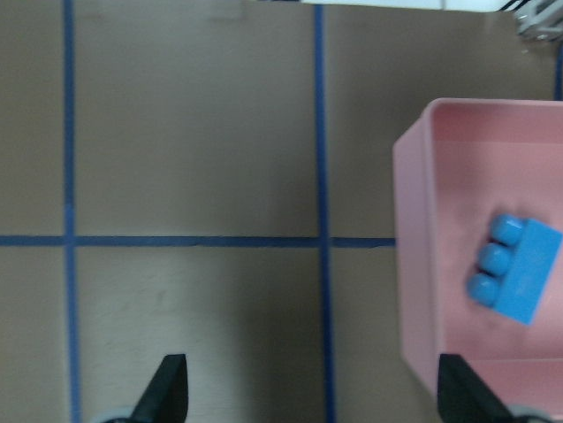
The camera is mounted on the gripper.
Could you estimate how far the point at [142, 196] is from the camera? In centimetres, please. Roughly 39.9 centimetres from the viewpoint.
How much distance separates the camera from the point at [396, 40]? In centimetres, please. It's roughly 40.6 centimetres from the lens.
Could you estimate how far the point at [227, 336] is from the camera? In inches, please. Around 16.0 inches.
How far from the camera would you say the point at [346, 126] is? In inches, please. About 16.0 inches.
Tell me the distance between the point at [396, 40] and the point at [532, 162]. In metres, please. Roughly 0.186 metres.
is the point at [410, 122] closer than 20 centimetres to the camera no
